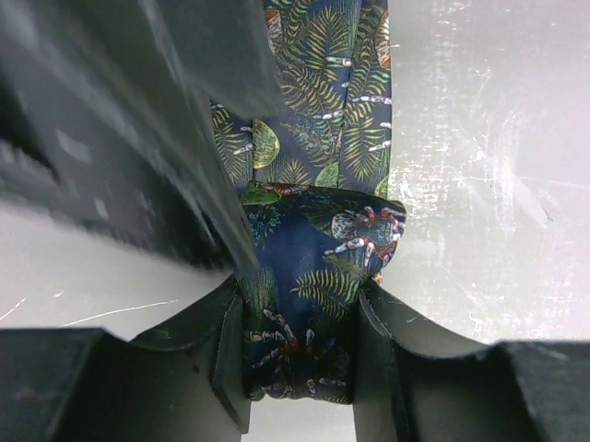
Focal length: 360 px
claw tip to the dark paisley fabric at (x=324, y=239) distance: 41 millimeters
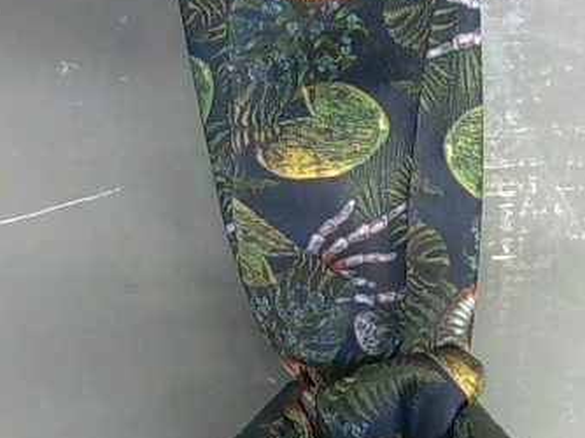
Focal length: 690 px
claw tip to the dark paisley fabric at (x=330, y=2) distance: 80 millimeters
